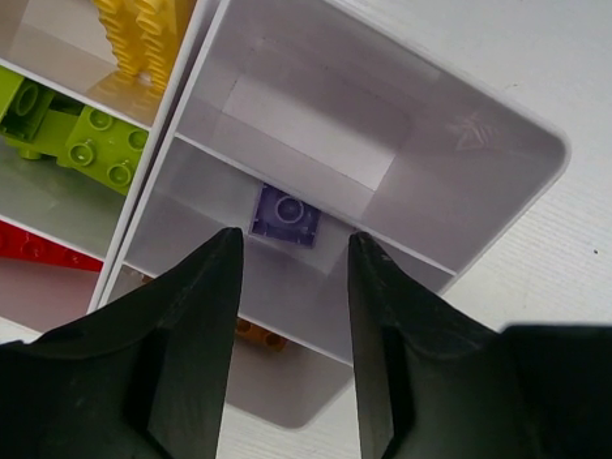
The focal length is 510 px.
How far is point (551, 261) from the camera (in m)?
0.28
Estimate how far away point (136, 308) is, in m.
0.09
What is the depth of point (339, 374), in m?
0.19
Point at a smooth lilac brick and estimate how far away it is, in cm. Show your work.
Location: (285, 219)
Endpoints: (256, 208), (318, 223)
Apparent size = sqrt((318 - 256)^2 + (223 - 208)^2) = 64 px
Real size: about 2.9 cm
Distance from the camera = focal length * real size / apparent size = 510 * 2.9 / 64 = 23.1 cm
